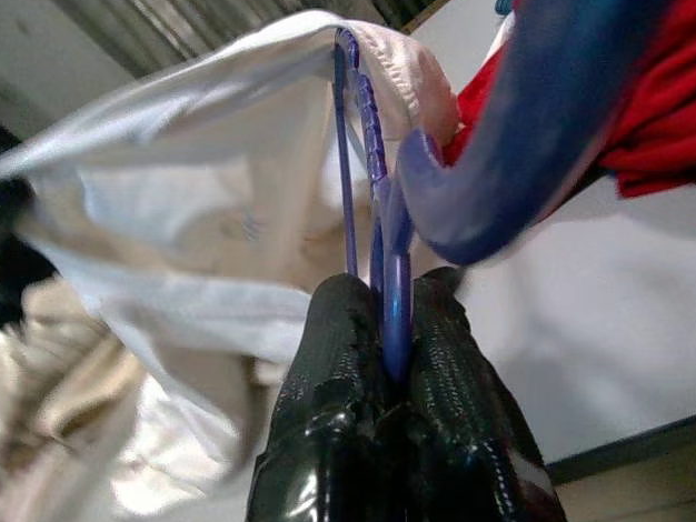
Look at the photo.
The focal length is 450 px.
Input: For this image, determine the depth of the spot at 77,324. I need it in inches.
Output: 24.6 inches
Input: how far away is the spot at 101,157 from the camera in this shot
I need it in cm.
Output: 21.3 centimetres
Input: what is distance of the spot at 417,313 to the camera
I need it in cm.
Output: 7.5 centimetres
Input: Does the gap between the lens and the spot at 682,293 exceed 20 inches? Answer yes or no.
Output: no
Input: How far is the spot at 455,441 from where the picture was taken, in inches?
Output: 2.2 inches
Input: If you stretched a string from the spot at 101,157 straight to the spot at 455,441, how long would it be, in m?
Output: 0.218 metres
